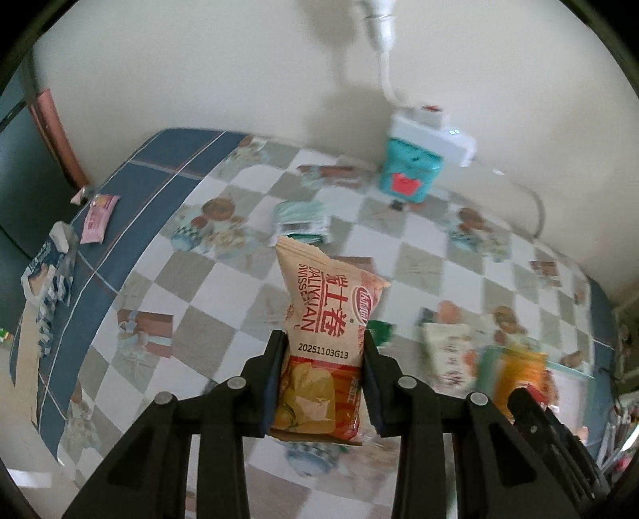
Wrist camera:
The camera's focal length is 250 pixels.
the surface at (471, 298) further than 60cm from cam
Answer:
no
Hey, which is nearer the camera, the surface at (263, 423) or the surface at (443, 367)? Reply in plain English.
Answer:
Looking at the surface at (263, 423) and the surface at (443, 367), what sits nearer the lens is the surface at (263, 423).
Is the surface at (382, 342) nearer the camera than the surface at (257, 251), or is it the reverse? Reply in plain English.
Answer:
Between the surface at (257, 251) and the surface at (382, 342), the nearer to the camera turns out to be the surface at (382, 342).
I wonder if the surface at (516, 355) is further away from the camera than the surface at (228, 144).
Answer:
no
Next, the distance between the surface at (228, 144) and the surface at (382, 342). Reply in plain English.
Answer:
The Euclidean distance from the surface at (228, 144) to the surface at (382, 342) measures 43.1cm.
